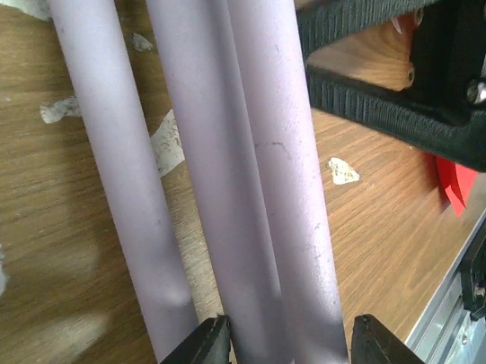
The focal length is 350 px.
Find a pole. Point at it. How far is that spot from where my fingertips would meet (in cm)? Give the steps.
Where the fingertips would meet: pixel (288, 337), depth ≈ 9.5 cm
Pole: pixel (86, 23), depth ≈ 7.5 cm
Forward = object depth - fingertip depth = 7.5 - 9.5 = -2.0 cm
Right of the fingertips ≈ -4.4 cm
Down from the fingertips ≈ -7.5 cm
Straight-line distance = sqrt(forward^2 + right^2 + down^2) = sqrt((-2.0)^2 + (-4.4)^2 + (-7.5)^2) = 8.9 cm
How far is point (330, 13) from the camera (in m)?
0.089
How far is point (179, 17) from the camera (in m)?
0.071
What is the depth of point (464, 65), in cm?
9.8
